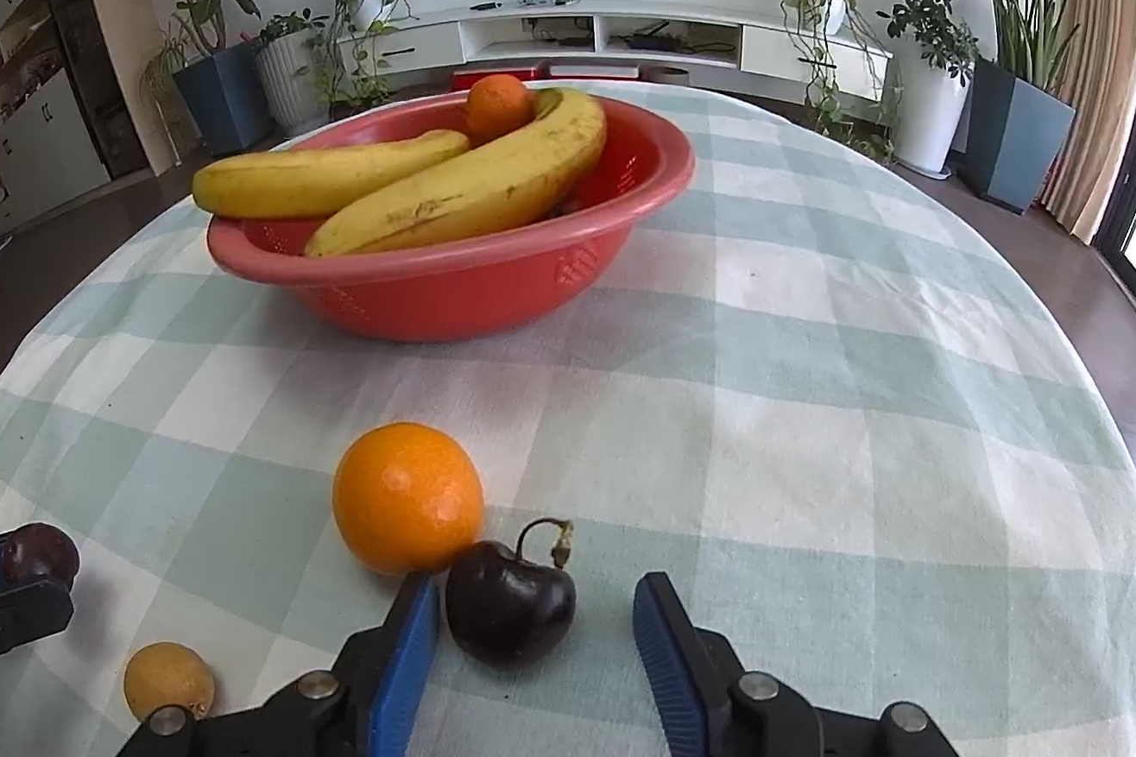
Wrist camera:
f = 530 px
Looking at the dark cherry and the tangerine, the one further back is the tangerine.
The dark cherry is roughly 0.03m across.
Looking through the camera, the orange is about 0.12m away.
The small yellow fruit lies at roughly 0.10m from the camera.
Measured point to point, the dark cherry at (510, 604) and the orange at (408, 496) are 0.03m apart.
